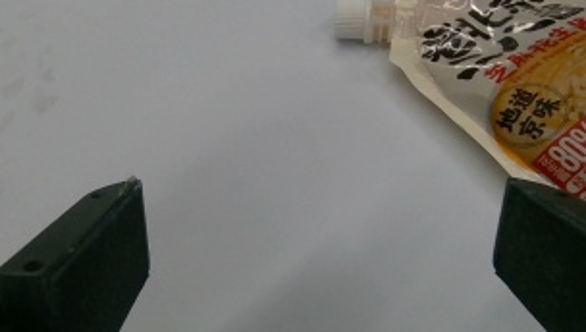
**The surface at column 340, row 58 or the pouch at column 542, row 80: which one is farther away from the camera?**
The surface at column 340, row 58

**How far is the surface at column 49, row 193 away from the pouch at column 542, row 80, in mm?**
Approx. 207 mm

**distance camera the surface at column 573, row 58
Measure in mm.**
Approx. 155 mm

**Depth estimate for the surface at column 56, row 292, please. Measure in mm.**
Approx. 61 mm

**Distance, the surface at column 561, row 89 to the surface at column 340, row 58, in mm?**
Approx. 91 mm

